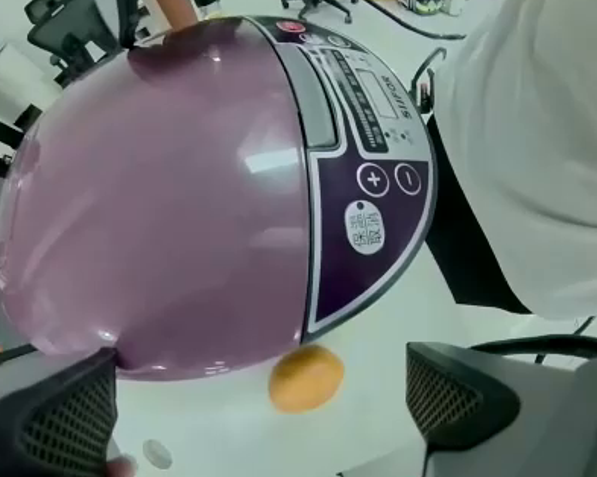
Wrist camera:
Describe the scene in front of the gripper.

A shiny appliance with a dark control panel sits on a pale surface, with a small rounded orange item next to it. The gripper's dark-tipped fingers show at the lower left and lower right. Pale fabric is visible on the right, and an office chair stands in the background.

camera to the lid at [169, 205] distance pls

8.1 cm

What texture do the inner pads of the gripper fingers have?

They have a mesh-like grid texture.

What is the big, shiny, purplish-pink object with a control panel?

It looks like a rice cooker.

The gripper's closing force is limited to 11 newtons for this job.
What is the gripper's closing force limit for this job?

The closing force limit is 11 newtons.

